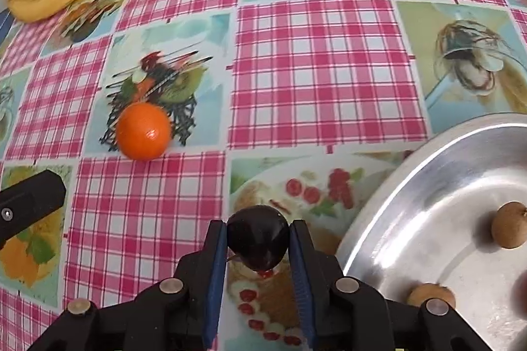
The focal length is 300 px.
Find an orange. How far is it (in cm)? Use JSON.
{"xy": [142, 125], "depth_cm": 16.9}
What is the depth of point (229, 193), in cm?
17.3
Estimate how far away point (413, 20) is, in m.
0.188
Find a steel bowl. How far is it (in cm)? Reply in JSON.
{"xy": [423, 227], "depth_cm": 14.0}
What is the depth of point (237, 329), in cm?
14.4
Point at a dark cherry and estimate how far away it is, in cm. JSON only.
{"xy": [256, 229], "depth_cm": 11.5}
